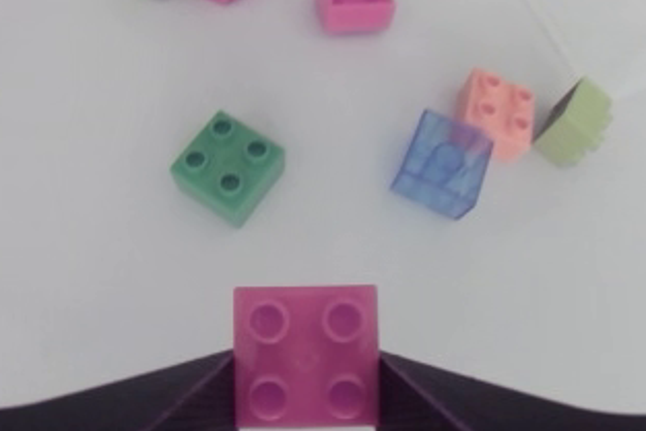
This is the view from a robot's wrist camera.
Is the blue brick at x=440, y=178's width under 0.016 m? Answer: No
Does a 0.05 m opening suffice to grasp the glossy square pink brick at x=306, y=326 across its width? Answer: Yes
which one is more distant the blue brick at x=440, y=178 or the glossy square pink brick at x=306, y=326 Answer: The blue brick
